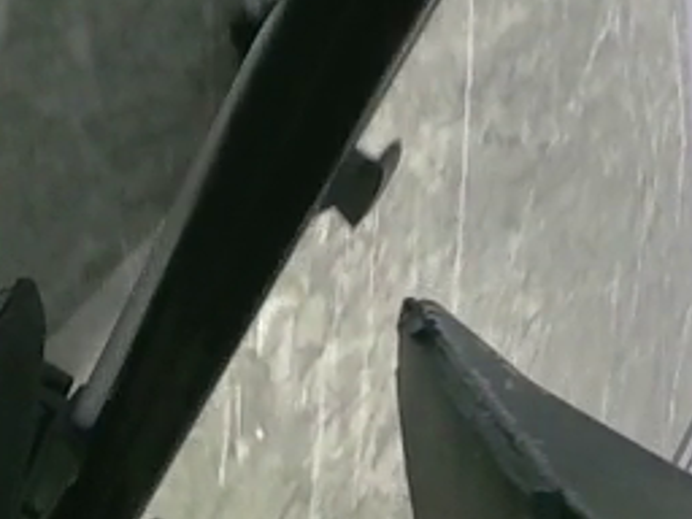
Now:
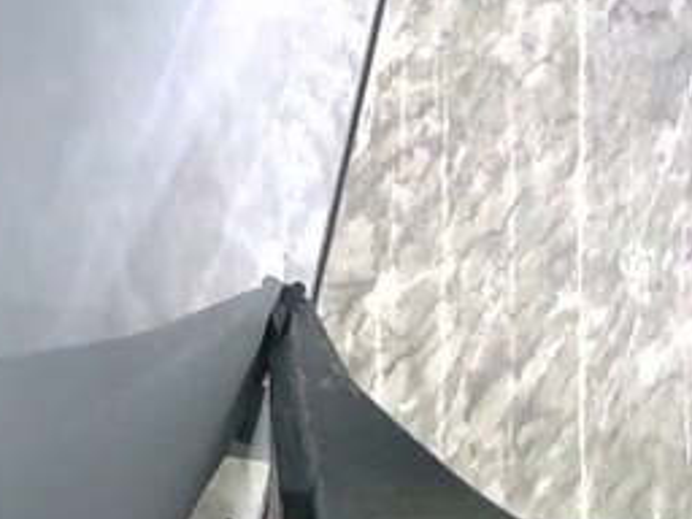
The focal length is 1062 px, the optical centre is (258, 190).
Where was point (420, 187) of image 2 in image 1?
[356, 272]
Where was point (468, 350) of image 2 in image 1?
[378, 408]
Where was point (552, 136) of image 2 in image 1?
[441, 235]
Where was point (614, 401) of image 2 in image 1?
hidden
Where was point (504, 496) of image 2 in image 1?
out of view
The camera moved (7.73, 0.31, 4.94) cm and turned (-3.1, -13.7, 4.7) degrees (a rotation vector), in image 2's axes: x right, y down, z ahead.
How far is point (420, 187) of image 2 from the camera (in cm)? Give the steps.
Match in image 1: (356, 272)
Lens distortion: small
Corrected for the turn = (356, 272) rotated by (3.1, 13.7, -4.7) degrees = (627, 197)
Disparity in x = 627 − 420 = 207 px
Pixels from centre = 627 − 258 = 369 px
Depth = (focal length × move right − pixels from centre × move ahead) / disparity = (1062 × 7.73 − 369 × 4.94) / 207 = (8209.26 − 1822.86) / 207 = 6386.4 / 207 = 30.9 cm
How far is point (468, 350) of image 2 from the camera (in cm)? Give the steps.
Match in image 1: (378, 408)
Lens distortion: small
Corrected for the turn = (378, 408) rotated by (3.1, 13.7, -4.7) degrees = (661, 338)
Disparity in x = 661 − 468 = 193 px
Pixels from centre = 661 − 258 = 403 px
Depth = (focal length × move right − pixels from centre × move ahead) / disparity = (1062 × 7.73 − 403 × 4.94) / 193 = (8209.26 − 1990.82) / 193 = 6218.44 / 193 = 32.2 cm
